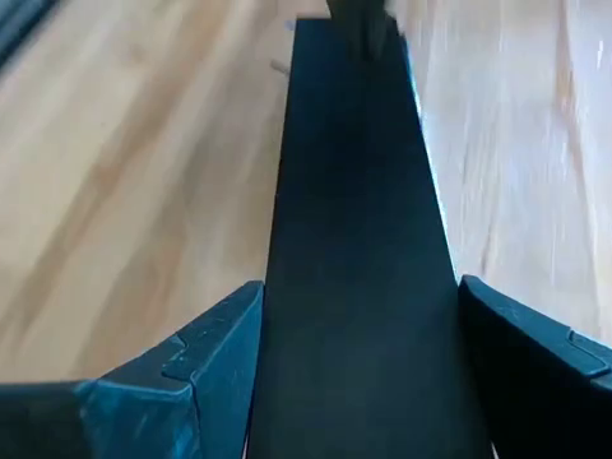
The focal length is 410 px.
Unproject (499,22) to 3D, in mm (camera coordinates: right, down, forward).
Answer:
(133, -142, 275)

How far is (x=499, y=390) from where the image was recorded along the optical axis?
0.080 metres

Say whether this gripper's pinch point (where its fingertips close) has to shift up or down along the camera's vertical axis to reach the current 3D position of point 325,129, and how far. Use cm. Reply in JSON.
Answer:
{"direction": "up", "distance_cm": 5.0}

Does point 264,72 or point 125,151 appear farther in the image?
point 264,72

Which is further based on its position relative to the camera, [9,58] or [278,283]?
[9,58]

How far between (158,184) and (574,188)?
222 mm

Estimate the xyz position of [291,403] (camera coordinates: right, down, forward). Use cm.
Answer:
(-0.3, 3.5, 8.3)

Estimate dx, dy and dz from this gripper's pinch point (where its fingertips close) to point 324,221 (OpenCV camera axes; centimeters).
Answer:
(-1.0, -2.1, 0.1)

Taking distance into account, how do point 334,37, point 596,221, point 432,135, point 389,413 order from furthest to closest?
1. point 432,135
2. point 596,221
3. point 334,37
4. point 389,413

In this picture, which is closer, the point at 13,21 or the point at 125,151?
the point at 125,151

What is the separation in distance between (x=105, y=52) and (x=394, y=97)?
0.239m

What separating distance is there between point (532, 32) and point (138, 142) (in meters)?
0.264

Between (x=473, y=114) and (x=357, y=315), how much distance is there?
0.189 m

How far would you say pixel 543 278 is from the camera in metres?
0.186

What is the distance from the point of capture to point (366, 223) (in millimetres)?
108

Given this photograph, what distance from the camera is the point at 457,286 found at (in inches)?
3.97

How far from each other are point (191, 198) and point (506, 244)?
16.3 cm

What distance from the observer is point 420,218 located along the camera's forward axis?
10.9 centimetres

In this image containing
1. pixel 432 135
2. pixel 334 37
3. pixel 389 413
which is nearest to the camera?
pixel 389 413

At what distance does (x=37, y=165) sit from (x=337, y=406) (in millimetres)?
239

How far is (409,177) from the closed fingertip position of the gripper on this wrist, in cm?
3.8

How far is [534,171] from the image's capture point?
0.705ft

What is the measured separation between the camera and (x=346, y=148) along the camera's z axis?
125 millimetres

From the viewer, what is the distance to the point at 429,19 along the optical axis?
11.09 inches

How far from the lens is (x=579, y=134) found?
0.225 m

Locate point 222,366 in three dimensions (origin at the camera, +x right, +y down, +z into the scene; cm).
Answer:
(-1.4, 2.3, 6.8)

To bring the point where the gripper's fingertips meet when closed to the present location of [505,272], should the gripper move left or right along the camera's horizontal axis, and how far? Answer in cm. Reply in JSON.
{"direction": "right", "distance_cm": 7.9}
